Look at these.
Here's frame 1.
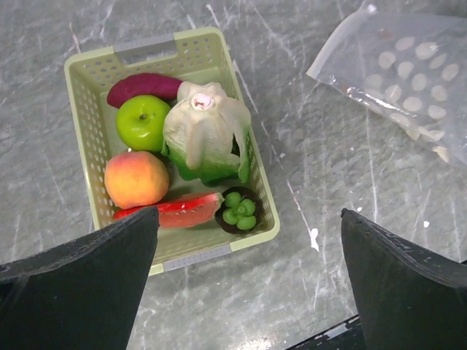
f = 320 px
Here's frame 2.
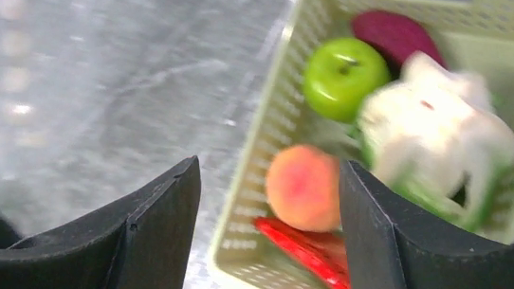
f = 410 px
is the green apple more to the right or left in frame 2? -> Right.
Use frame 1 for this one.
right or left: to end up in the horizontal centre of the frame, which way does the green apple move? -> Right.
